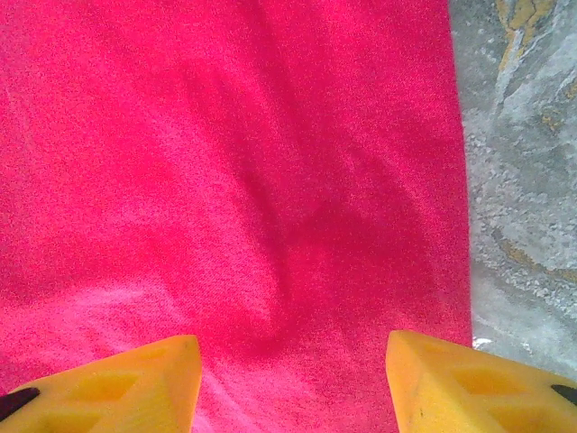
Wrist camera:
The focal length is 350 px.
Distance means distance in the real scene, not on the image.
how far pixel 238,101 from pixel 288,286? About 2.7 inches.
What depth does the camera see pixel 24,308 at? The camera is 6.4 inches from pixel 24,308.
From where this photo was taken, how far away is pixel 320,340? Roughly 5.2 inches from the viewpoint.
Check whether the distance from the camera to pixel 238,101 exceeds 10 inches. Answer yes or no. No
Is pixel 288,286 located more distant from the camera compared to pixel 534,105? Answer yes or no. Yes
